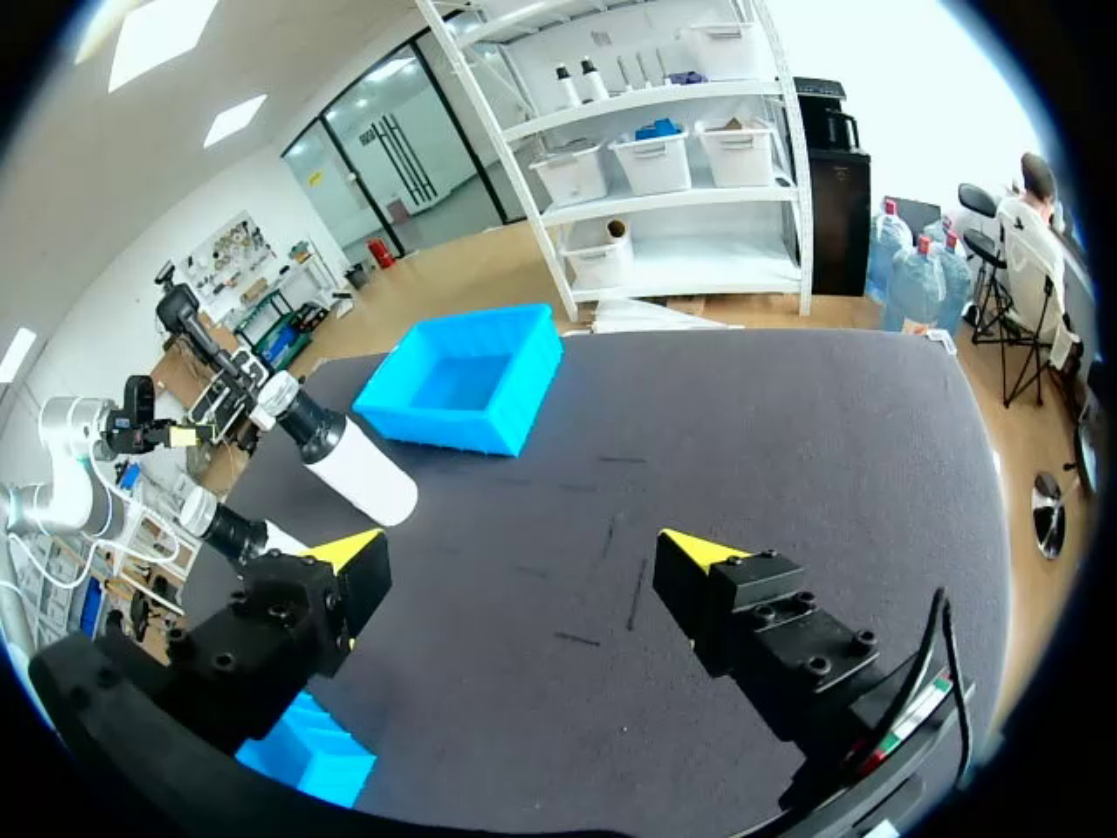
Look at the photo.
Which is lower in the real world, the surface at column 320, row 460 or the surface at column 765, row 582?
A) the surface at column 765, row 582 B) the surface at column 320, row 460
B
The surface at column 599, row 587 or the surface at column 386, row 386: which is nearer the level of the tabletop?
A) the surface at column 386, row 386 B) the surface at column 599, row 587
B
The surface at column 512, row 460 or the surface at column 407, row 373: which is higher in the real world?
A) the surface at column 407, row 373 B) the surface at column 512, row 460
A
